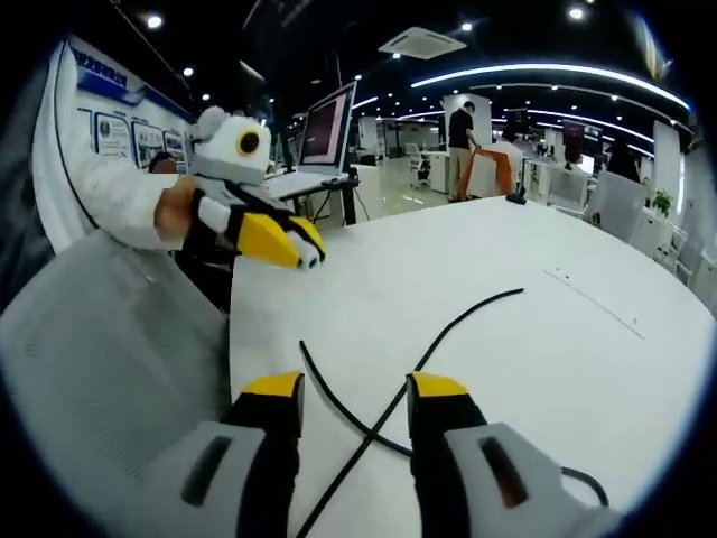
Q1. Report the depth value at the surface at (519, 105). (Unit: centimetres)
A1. 361.2 cm

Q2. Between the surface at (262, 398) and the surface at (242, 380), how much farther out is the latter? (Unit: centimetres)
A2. 16.7 cm

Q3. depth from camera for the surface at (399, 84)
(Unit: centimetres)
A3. 381.3 cm

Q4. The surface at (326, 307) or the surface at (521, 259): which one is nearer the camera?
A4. The surface at (326, 307)

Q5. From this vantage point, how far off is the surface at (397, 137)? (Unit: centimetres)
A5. 492.5 cm

